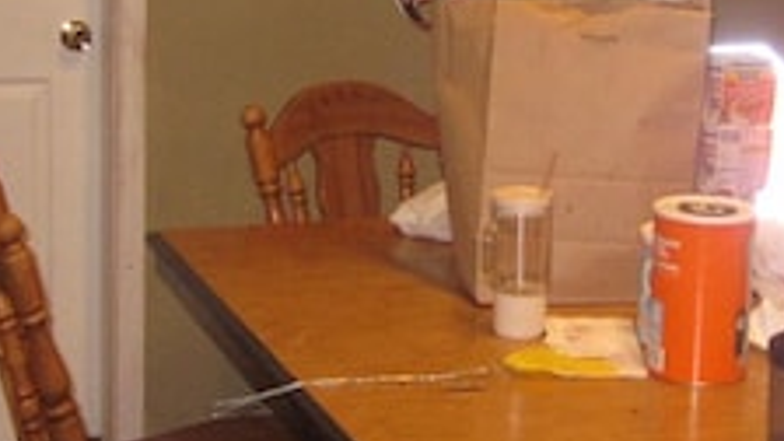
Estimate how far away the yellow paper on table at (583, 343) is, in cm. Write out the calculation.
Opposite edges: (504, 356), (642, 356)
Physical span ≈ 14.9 cm
Span in pixels = 642 - 504 = 138 px
Focal length ≈ 1820 px
Distance = focal length * physical span / span in pixels = 1820 * 14.9 / 138 = 196.5 cm
